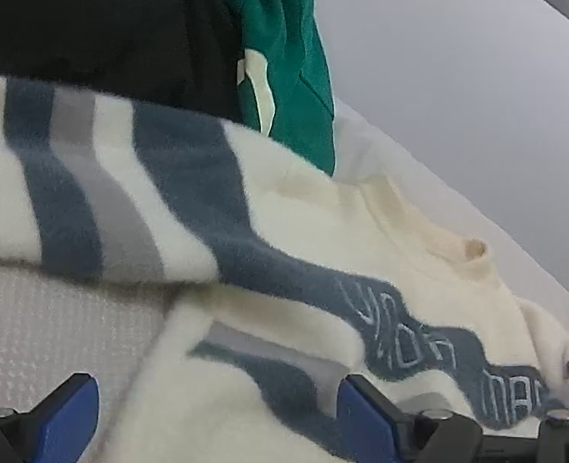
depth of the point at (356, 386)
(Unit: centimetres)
Estimated at 12.8 centimetres.
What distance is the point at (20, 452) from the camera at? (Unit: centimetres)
Close to 8.7 centimetres.
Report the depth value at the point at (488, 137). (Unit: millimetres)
Roughly 1657 millimetres from the viewpoint.
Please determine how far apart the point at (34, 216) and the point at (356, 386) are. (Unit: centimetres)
Somewhere around 21.9 centimetres.
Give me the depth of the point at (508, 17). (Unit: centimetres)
Estimated at 153.2 centimetres.
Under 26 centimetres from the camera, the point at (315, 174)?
No.
